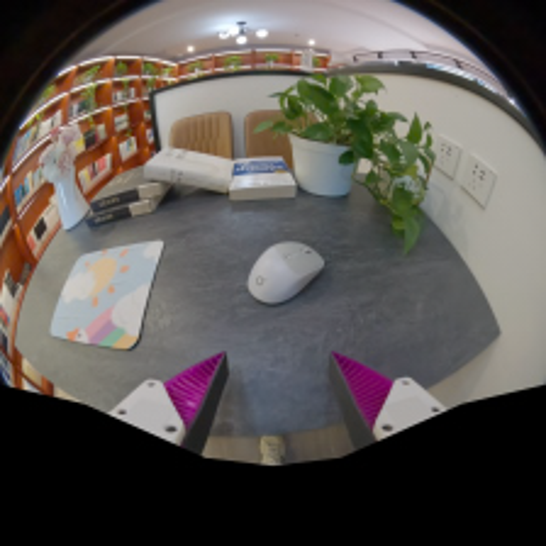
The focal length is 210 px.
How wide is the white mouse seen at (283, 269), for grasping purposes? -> 6.2 centimetres
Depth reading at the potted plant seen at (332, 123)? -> 27.8 centimetres
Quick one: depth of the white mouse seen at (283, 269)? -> 24.9 centimetres
